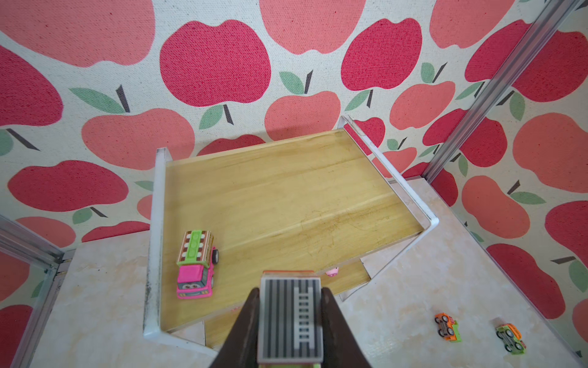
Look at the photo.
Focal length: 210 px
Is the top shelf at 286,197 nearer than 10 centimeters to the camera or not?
Nope
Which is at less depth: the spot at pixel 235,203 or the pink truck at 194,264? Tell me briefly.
Should be the pink truck at 194,264.
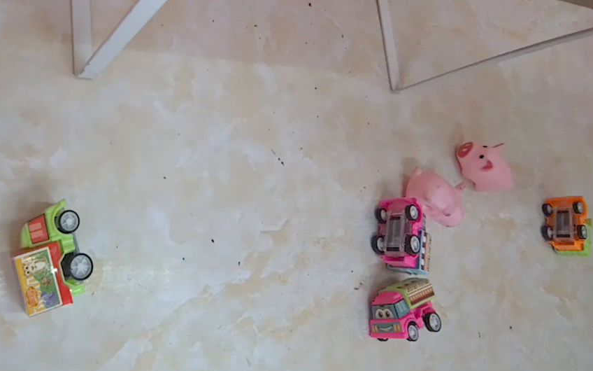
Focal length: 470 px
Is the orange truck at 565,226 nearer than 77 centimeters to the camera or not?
Yep
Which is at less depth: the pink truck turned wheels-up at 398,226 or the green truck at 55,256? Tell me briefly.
Should be the green truck.
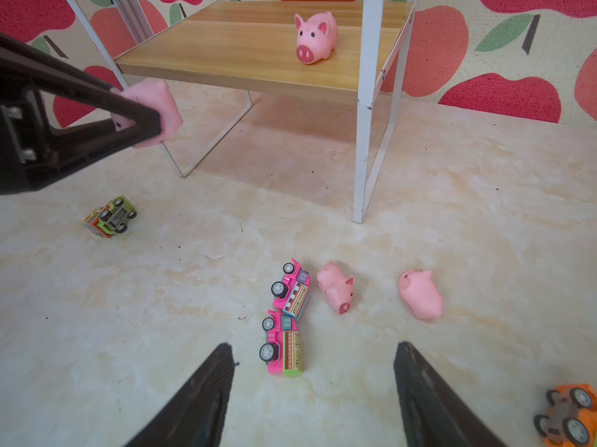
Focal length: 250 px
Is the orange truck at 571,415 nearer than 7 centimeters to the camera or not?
Nope
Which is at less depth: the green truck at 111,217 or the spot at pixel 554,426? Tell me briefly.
Should be the spot at pixel 554,426.
